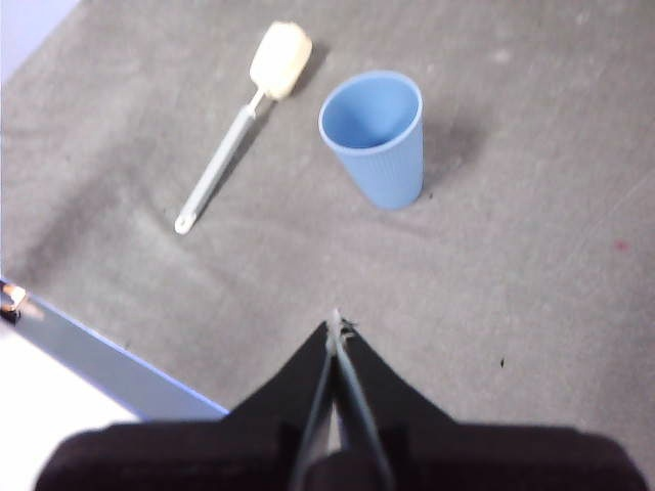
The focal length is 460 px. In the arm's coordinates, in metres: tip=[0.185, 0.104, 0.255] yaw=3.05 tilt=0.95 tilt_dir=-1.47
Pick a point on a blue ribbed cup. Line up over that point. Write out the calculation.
Blue ribbed cup: at (372, 117)
Going straight down, the gripper lands at: (421, 452)
Error right in the picture ≈ -0.011 m
Error up in the picture ≈ 0.263 m
Picture right, in the arm's axes = (cos(yaw), sin(yaw)) = (cos(3.05), sin(3.05)) = (-0.996, 0.091)
Picture up, in the arm's axes = (-sin(yaw), cos(yaw)) = (-0.091, -0.996)
Move = error right × picture right + error up × picture up = -0.011 × (-0.996, 0.091) + 0.263 × (-0.091, -0.996) = (-0.013, -0.263) m
Target = tip + move = (0.185, 0.104) + (-0.013, -0.263) = (0.172, -0.159) m
Length of the move = √((-0.013)² + (-0.263)²) = 0.263 m
Lined up to begin with (within 0.02 m)? 0.263 ≥ 0.02, so no
